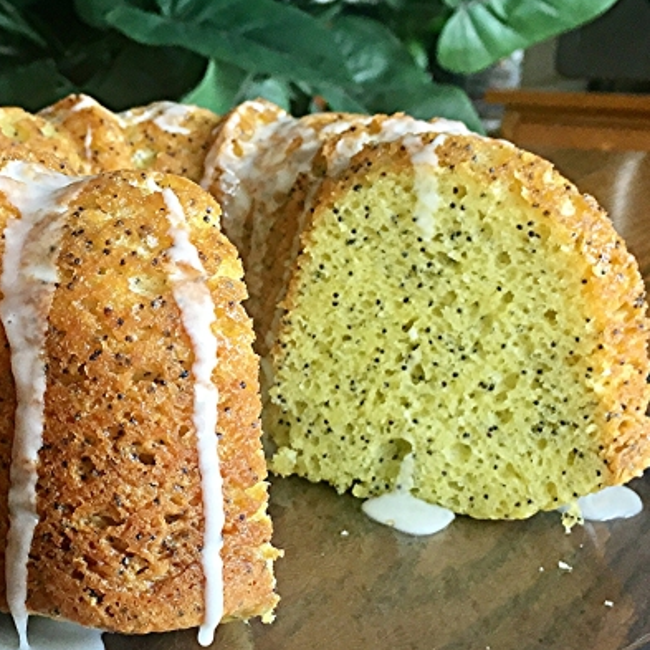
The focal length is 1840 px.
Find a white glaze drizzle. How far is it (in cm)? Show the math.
Position in the image: (28, 358)
Edges: (22, 649), (38, 166)
Size in the image = √((38 − 22)² + (649 − 166)²) = 483 px
Actual size ≈ 9.9 cm
Distance = focal length × actual size / size in the image = 1840 × 9.9 / 483 = 37.7 cm
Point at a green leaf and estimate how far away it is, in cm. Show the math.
Position in the image: (291, 48)
Edges: (119, 9), (470, 105)
Size in the image = √((470 − 119)² + (105 − 9)²) = 364 px
Actual size ≈ 12.6 cm
Distance = focal length × actual size / size in the image = 1840 × 12.6 / 364 = 63.7 cm
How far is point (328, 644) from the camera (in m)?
0.39
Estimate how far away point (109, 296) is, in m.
0.37
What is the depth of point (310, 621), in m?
0.40
